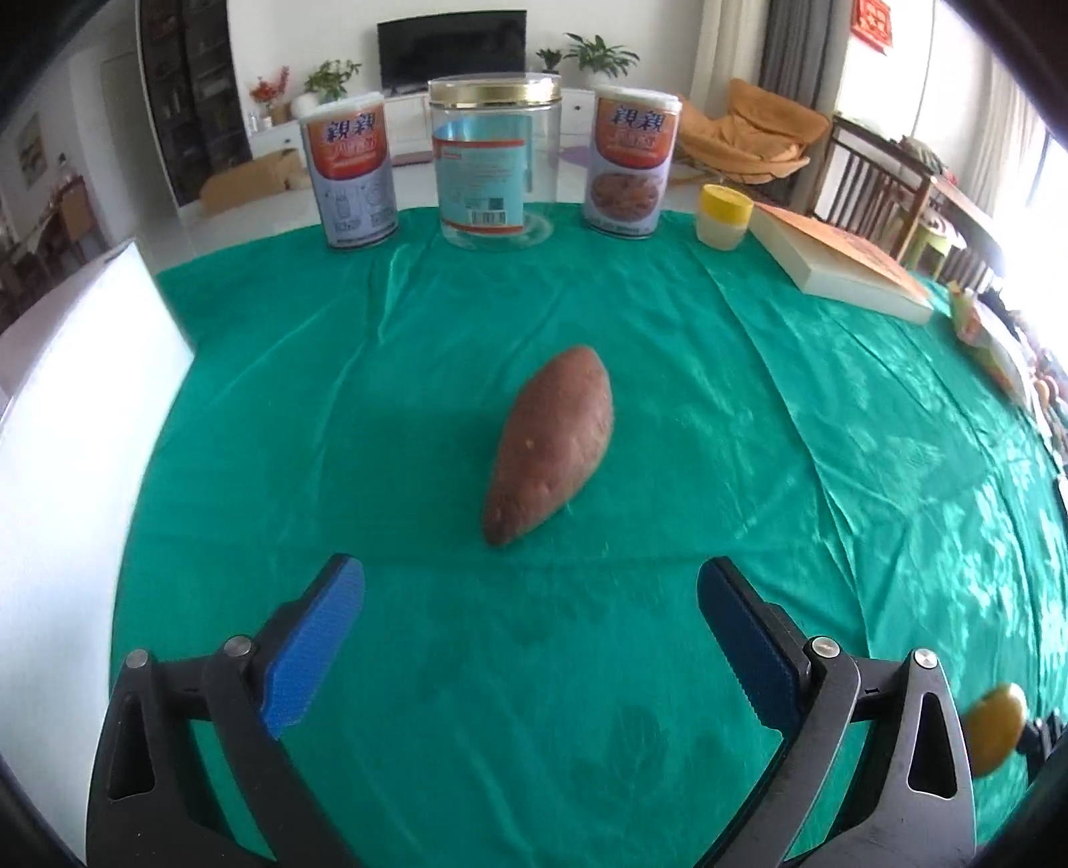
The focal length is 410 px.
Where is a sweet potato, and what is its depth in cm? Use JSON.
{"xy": [551, 445], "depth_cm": 13.6}
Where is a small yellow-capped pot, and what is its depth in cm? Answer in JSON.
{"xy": [723, 218], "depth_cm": 26.9}
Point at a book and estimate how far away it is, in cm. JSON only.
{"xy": [848, 268], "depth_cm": 25.7}
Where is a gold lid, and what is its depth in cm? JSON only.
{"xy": [495, 93], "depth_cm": 17.8}
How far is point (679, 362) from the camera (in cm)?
20.6
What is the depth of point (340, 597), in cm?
9.4
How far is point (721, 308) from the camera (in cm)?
23.9
